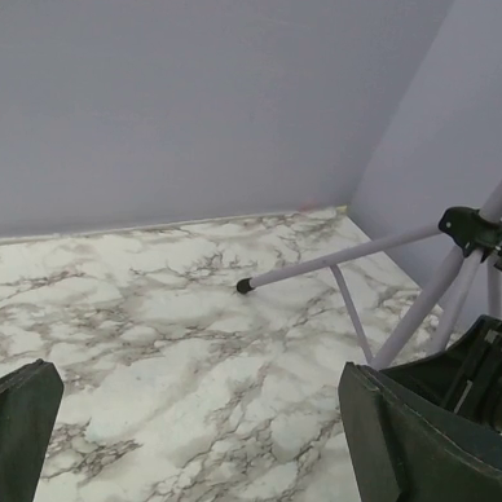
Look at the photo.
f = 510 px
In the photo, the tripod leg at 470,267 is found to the right of the gripper.
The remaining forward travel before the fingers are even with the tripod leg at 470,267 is 22.5 centimetres.
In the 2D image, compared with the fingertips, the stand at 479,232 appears higher.
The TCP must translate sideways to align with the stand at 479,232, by 22.6 centimetres to the right.
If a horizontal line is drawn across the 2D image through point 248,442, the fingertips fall above it.
